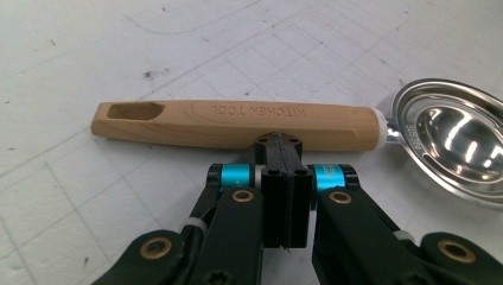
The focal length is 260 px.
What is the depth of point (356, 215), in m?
0.058
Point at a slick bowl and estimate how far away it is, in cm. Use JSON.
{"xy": [456, 137], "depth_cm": 13.3}
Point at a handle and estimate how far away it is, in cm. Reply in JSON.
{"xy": [234, 124], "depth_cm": 10.7}
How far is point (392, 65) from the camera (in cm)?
16.2
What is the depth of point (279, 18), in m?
0.173
